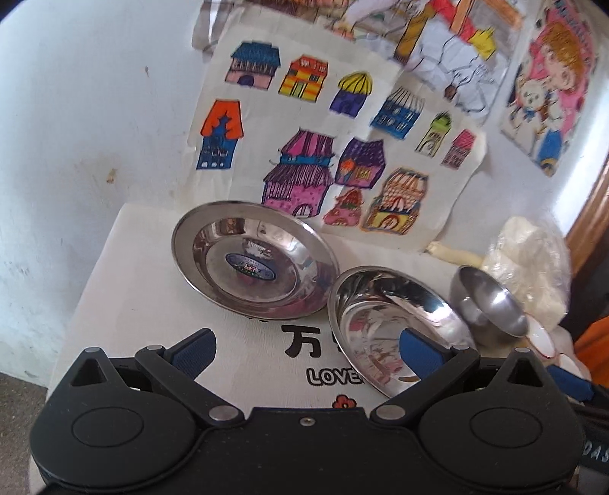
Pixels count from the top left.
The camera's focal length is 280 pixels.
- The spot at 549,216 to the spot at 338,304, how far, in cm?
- ~59.8 centimetres
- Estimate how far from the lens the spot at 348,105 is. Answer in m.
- The spot at 348,105 sits about 0.267 metres away.
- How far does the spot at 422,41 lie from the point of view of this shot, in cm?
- Roughly 22.6 centimetres from the viewpoint.
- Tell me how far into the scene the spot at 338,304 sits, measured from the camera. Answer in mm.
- Its depth is about 245 millimetres.
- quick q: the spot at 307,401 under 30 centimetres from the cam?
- yes
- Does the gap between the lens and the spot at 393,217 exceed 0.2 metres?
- yes
